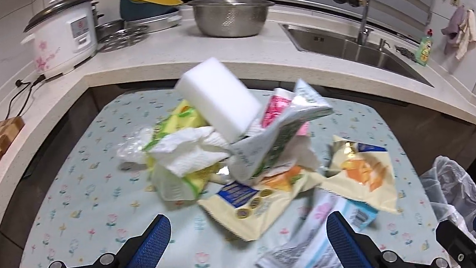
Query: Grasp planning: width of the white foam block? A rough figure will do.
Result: 4 inches
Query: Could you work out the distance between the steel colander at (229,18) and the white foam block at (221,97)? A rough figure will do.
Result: 16 inches
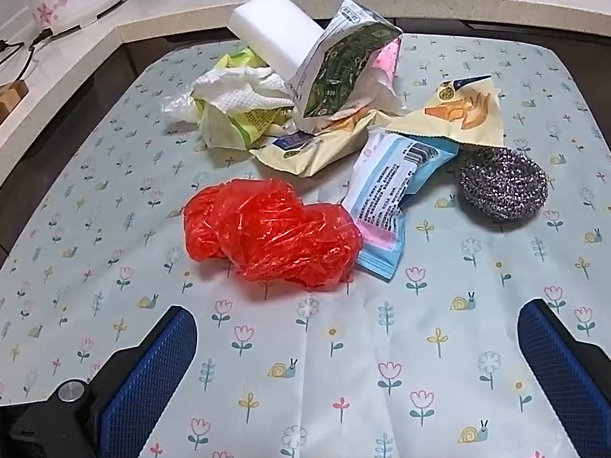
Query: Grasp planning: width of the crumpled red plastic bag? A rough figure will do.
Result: 3 inches
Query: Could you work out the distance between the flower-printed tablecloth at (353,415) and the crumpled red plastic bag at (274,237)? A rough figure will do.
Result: 5 inches
